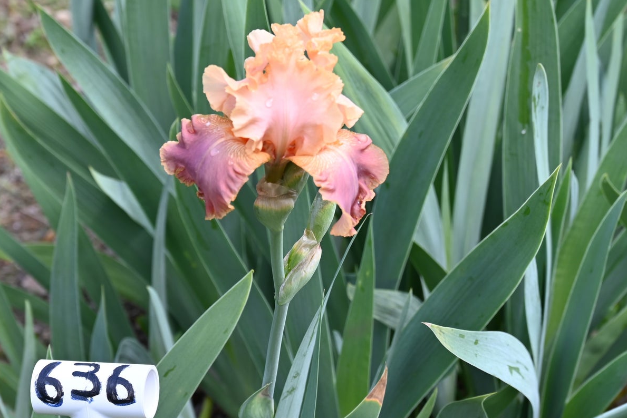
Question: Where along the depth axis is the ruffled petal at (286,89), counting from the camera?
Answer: 577 mm

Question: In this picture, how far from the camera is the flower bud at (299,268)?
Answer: 591 mm

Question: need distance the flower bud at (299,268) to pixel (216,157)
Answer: 73 mm

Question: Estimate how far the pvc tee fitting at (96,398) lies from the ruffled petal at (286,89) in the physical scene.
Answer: 193 mm

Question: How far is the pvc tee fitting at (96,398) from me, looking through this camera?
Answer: 599 mm

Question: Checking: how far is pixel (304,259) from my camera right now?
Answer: 592 mm

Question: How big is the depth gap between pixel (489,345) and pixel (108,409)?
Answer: 104 mm

